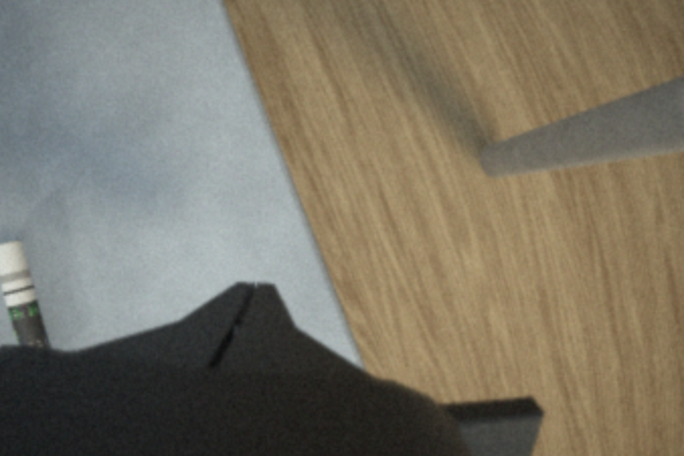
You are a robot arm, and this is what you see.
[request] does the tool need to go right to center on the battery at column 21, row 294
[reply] No
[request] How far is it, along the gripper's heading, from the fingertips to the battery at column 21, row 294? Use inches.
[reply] Still 2.3in.
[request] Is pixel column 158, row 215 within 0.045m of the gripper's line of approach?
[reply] No
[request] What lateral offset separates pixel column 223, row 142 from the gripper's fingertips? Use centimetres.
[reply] Probably 2.5cm left.
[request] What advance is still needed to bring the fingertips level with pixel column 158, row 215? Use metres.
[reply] Close to 0.077m.
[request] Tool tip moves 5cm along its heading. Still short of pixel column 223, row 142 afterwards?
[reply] Yes
